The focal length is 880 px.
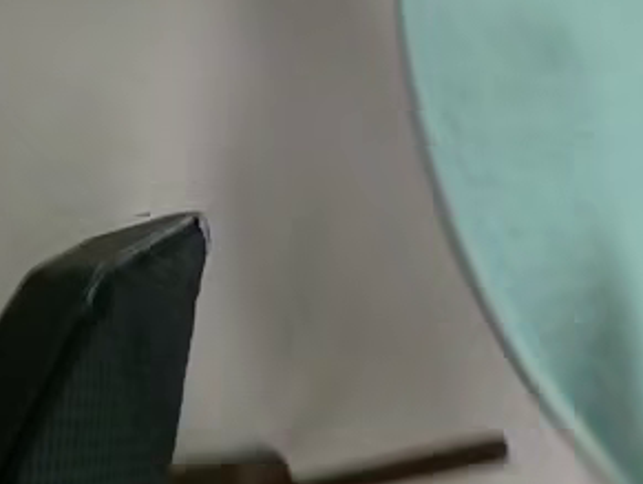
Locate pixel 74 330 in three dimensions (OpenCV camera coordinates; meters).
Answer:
(-0.019, 0.007, 0.071)

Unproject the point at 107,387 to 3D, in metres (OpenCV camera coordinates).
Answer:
(-0.017, 0.012, 0.075)

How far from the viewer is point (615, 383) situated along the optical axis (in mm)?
127

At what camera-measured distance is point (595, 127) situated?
0.141 m

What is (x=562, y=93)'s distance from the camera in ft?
0.459

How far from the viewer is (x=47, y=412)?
0.216 ft

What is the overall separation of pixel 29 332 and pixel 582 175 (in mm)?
94

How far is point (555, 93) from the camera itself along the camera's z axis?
0.139m

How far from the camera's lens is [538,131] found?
0.135 m

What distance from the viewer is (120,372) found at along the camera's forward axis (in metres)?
0.078

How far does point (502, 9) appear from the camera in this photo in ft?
0.455

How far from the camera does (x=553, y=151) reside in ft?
0.444

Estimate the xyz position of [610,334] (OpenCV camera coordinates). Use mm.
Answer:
(44, 14, 130)
